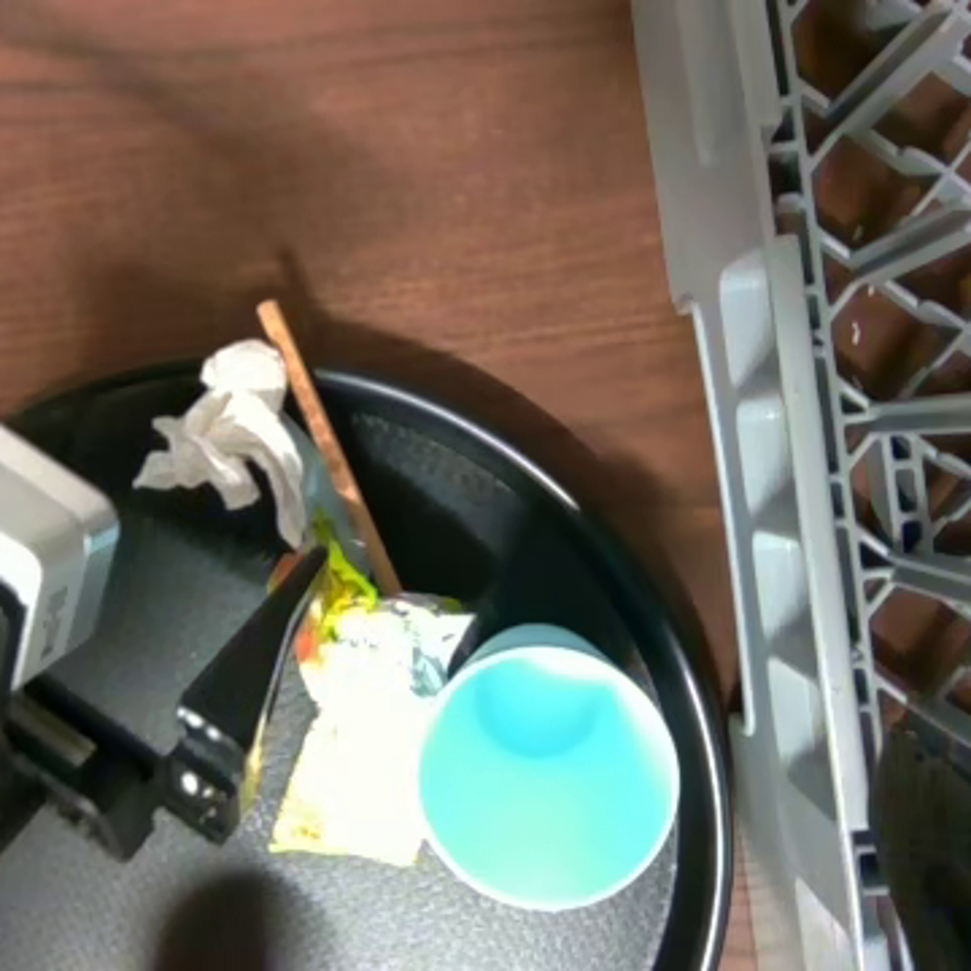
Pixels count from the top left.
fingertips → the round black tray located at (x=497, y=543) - 9.5 inches
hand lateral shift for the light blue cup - right: 1.7 inches
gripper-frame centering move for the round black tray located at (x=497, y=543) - right: 1.0 inches / down: 3.5 inches
